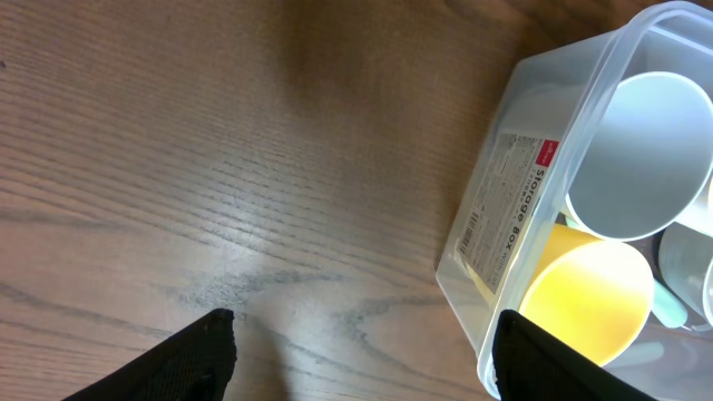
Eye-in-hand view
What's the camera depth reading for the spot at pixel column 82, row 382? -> About 245 mm
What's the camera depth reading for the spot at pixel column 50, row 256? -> About 219 mm
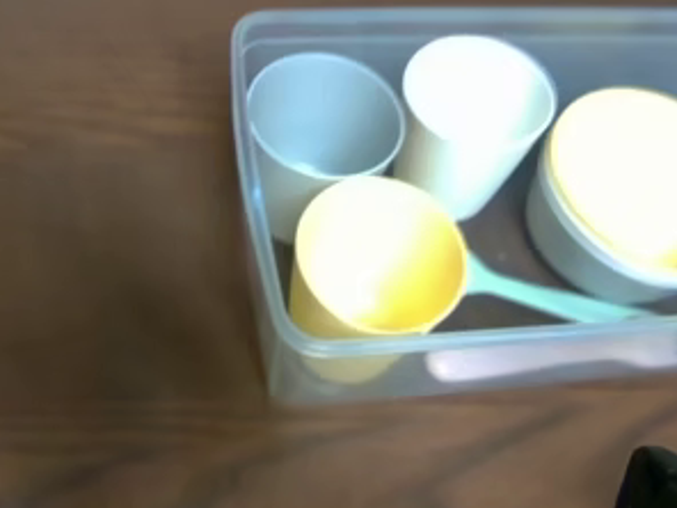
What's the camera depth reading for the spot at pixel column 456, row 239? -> About 333 mm
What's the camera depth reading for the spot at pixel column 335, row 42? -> About 385 mm
